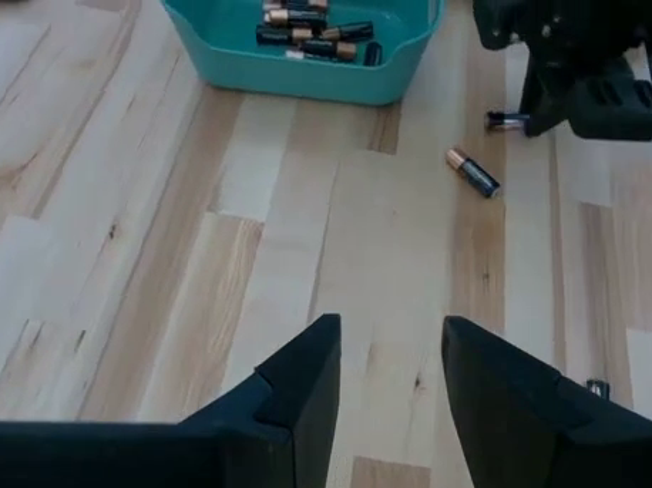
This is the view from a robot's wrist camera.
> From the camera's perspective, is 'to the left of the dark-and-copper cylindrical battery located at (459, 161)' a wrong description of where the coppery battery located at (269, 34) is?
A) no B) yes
A
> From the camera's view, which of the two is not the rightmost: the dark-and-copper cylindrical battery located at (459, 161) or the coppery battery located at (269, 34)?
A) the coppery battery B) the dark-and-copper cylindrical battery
A
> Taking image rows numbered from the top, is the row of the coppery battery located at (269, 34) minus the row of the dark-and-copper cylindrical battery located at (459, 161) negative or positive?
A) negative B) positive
A
